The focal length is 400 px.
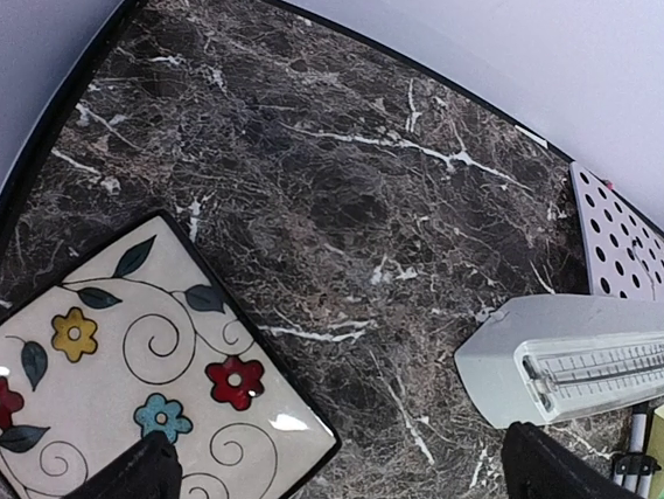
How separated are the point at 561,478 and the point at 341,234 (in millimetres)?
267

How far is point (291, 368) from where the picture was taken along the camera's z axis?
0.919ft

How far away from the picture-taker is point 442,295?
1.122ft

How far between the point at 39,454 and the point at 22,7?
1.021 ft

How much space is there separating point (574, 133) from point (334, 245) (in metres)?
0.390

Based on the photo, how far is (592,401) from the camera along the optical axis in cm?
24.5

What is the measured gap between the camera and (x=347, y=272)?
12.37 inches

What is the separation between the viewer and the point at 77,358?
0.718 ft

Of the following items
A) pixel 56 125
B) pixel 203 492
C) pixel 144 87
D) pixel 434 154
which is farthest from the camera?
pixel 434 154

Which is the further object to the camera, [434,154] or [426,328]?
[434,154]

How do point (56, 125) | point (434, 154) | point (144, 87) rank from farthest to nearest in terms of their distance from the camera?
point (434, 154) → point (144, 87) → point (56, 125)

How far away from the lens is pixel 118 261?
0.788 feet

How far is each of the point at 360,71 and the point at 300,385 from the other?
0.963 ft

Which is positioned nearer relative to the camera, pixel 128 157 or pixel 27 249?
pixel 27 249

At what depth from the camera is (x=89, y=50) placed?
0.972 ft

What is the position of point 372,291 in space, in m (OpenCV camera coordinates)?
(0.033, 0.034, 0.318)

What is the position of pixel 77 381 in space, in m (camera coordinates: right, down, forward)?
(-0.166, 0.086, 0.215)

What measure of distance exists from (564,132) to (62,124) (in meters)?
0.571

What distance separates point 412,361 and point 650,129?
0.444m

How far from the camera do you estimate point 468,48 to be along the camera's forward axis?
39.4 cm

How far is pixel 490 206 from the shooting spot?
0.390 m

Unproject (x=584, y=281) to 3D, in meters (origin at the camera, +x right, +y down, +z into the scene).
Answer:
(0.309, 0.040, 0.424)
